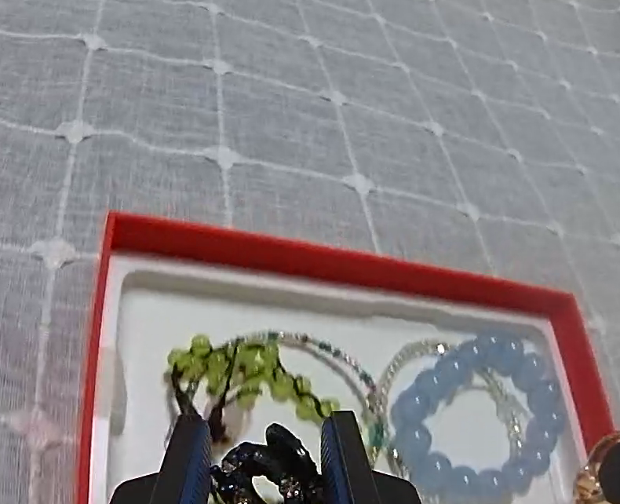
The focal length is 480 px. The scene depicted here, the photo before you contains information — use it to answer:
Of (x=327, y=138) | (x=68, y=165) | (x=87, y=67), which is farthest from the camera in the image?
(x=327, y=138)

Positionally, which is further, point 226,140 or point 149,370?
point 226,140

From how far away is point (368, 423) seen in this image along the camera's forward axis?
171 mm

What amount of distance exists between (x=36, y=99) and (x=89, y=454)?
192mm

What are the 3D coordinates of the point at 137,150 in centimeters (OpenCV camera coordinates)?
(-7.8, -4.7, 25.3)

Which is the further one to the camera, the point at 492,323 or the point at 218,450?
the point at 492,323

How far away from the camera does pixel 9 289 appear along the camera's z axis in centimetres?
19.0

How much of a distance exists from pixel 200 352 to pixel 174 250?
3.2cm

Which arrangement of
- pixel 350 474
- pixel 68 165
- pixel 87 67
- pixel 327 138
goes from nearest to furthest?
pixel 350 474 → pixel 68 165 → pixel 87 67 → pixel 327 138

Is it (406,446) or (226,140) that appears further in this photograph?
(226,140)

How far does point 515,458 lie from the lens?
183 millimetres

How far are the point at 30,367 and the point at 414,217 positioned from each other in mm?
204

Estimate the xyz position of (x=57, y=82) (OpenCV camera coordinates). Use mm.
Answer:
(-125, -86, 260)

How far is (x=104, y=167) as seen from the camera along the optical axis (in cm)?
24.0

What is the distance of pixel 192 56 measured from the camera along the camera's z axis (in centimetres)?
31.3

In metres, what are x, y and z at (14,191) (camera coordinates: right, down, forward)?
(-0.121, -0.026, 0.215)

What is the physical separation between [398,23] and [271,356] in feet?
1.240

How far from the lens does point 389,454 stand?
167 mm

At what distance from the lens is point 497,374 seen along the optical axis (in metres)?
0.201

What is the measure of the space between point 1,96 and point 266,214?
0.141 metres

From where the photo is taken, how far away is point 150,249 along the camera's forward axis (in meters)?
0.167

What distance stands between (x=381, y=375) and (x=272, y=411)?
4.1 centimetres

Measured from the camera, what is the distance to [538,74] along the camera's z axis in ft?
1.661
